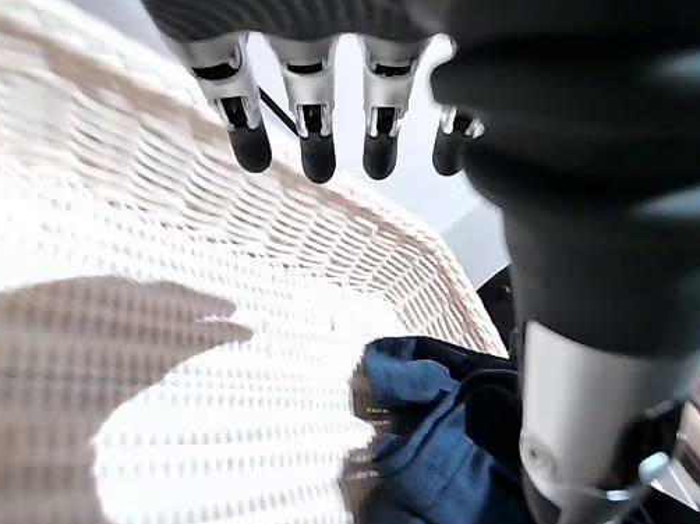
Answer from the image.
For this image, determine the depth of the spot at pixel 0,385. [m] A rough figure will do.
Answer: Approx. 0.14 metres.
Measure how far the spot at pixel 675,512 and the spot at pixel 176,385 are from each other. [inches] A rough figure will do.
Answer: Approx. 10 inches.
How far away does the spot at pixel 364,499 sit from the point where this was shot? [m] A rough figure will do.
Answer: Approx. 0.22 metres.
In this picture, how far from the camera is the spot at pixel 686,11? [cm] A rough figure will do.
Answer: Approx. 4 centimetres.
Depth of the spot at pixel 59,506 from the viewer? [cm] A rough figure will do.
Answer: Approx. 13 centimetres.
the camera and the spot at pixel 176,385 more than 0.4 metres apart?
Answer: No.
